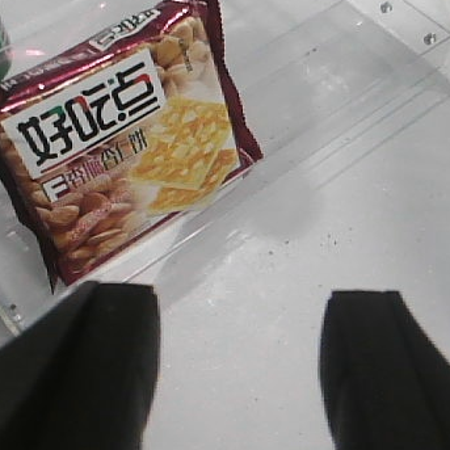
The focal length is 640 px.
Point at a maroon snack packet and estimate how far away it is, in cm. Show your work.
Pixel: (117, 135)
Edge pixels: (10, 197), (226, 70)
Apparent size = sqrt((226 - 10)^2 + (197 - 70)^2) = 251 px
Real size: about 13.3 cm
Distance from the camera = focal length * real size / apparent size = 640 * 13.3 / 251 = 33.9 cm
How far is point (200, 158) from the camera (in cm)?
37.4
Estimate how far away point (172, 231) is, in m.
0.403
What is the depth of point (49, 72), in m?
0.310
